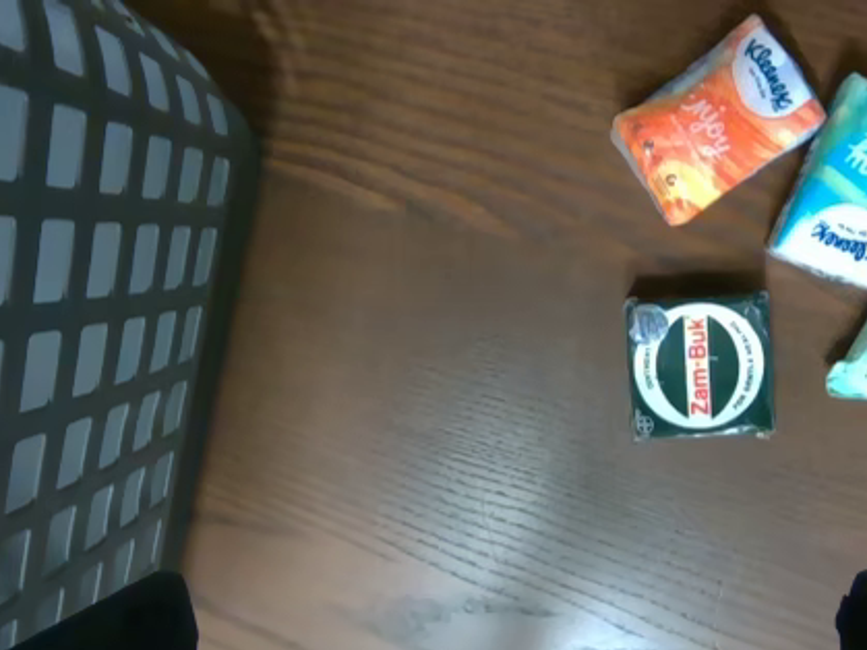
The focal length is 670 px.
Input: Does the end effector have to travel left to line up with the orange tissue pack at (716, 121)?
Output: nope
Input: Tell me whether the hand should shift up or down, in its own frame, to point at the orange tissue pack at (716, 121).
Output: up
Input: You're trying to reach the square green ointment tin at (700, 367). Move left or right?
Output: right
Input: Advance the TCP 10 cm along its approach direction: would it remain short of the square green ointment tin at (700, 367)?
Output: yep
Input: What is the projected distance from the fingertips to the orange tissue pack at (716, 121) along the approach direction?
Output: 21.6 cm
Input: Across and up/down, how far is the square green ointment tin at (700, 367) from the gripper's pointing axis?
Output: right by 8.3 cm; down by 5.5 cm
